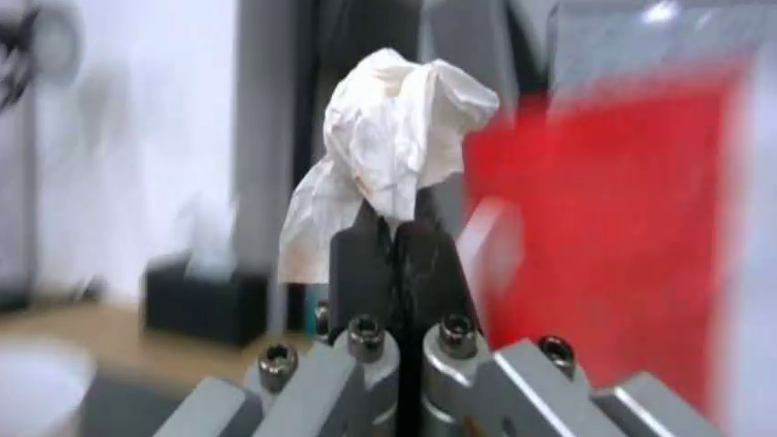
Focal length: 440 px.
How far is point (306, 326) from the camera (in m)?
1.005
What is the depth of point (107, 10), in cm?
94.3
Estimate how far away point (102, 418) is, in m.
0.556
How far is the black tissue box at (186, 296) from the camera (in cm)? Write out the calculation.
True size ≈ 22.0 cm
Endpoints: (144, 289), (266, 311)
Apparent size = √((266 - 144)² + (311 - 289)²) = 124 px
Depth = focal length × true size / apparent size = 440 × 22.0 / 124 = 78.1 cm
